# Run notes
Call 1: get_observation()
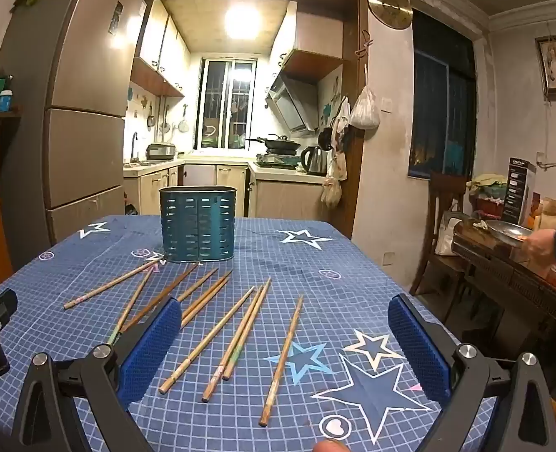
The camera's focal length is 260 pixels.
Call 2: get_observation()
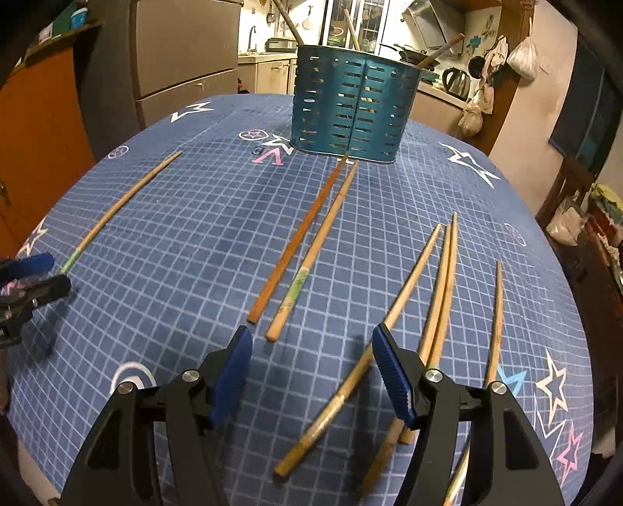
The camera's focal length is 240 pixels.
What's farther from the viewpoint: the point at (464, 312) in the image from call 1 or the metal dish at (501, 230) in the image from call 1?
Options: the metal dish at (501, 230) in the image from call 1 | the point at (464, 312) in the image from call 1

the point at (464, 312) in the image from call 1

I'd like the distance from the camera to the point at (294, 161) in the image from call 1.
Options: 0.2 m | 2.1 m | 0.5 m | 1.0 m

2.1 m

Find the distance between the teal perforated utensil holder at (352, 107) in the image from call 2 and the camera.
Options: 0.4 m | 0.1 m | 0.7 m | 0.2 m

0.2 m

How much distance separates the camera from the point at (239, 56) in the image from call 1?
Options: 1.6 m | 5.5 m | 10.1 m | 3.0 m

3.0 m

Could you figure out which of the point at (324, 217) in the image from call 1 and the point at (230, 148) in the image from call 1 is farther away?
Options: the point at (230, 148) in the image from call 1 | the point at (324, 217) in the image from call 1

the point at (230, 148) in the image from call 1

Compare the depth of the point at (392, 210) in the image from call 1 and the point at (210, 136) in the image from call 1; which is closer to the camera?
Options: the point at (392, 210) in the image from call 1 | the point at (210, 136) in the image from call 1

the point at (392, 210) in the image from call 1

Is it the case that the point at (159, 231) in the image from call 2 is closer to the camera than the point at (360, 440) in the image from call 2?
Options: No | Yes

No

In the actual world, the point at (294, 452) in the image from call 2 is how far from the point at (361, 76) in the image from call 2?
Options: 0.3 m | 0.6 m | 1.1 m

0.3 m

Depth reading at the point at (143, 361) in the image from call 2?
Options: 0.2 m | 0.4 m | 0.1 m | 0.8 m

0.1 m

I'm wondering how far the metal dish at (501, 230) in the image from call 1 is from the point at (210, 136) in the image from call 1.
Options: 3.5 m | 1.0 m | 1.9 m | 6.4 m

3.5 m

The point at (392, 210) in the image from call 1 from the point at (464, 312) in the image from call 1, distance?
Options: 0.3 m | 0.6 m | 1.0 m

1.0 m

